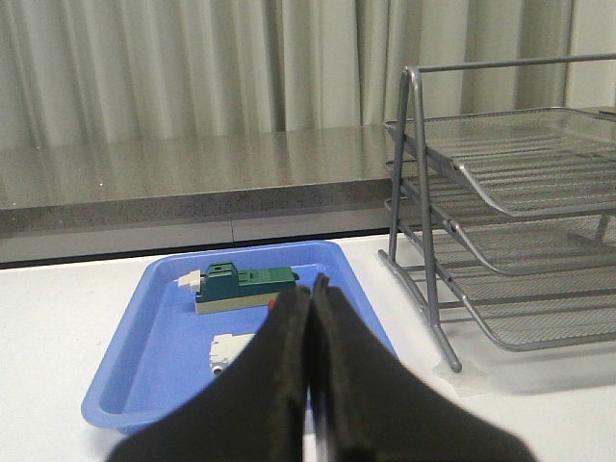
1. I need to know: is the spot at (41, 330) nearer the camera than the spot at (97, 54) is? Return a boolean.
true
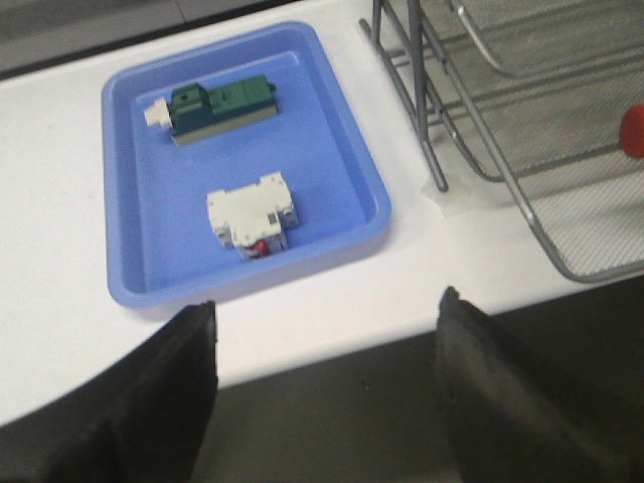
2. I need to know: is the spot at (446, 244) nearer the camera than the spot at (3, 113) is? Return a boolean.
true
